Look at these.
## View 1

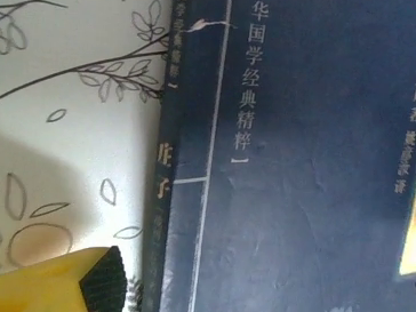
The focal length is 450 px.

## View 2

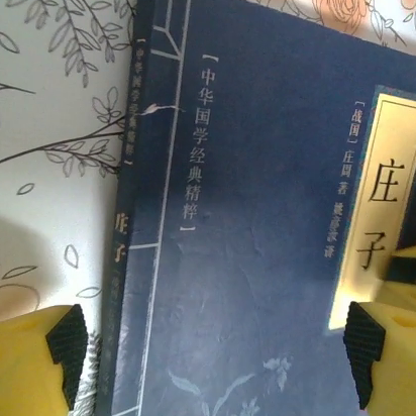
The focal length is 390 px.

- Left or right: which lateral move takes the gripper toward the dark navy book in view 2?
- Right.
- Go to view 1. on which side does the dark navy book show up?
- Right.
